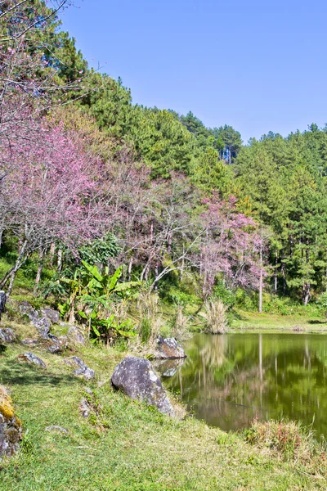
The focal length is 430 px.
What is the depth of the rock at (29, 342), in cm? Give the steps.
Edge pixels: (21, 341), (37, 343)
Actual size: about 34.9 cm
Apparent size = sqrt((37 - 21)^2 + (343 - 341)^2) = 16 px
Depth = focal length * actual size / apparent size = 430 * 34.9 / 16 = 937.9 cm
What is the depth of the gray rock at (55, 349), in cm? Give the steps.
Edge pixels: (47, 348), (62, 348)
Actual size: about 33.1 cm
Apparent size = 62 - 47 = 15 px
Depth = focal length * actual size / apparent size = 430 * 33.1 / 15 = 948.9 cm
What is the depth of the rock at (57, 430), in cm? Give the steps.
Edge pixels: (45, 428), (67, 432)
Actual size: about 26.4 cm
Apparent size = sqrt((67 - 45)^2 + (432 - 428)^2) = 22 px
Depth = focal length * actual size / apparent size = 430 * 26.4 / 22 = 516.0 cm
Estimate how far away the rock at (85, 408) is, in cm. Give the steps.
Edge pixels: (85, 399), (85, 417)
Actual size: about 24.7 cm
Apparent size = 417 - 399 = 18 px
Depth = focal length * actual size / apparent size = 430 * 24.7 / 18 = 590.1 cm
